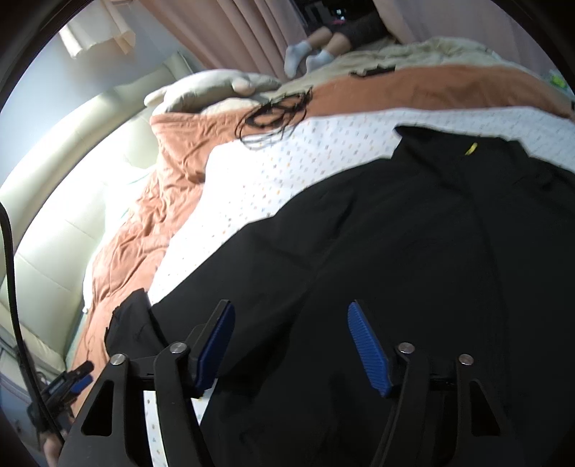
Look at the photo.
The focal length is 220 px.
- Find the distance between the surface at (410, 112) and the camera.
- 33cm
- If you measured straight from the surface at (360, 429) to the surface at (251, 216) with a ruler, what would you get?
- 33cm
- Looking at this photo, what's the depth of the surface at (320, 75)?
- 65cm
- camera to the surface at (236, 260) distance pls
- 28cm
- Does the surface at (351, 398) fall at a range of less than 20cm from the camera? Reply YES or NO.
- YES
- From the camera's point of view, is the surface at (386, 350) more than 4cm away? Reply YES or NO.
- YES
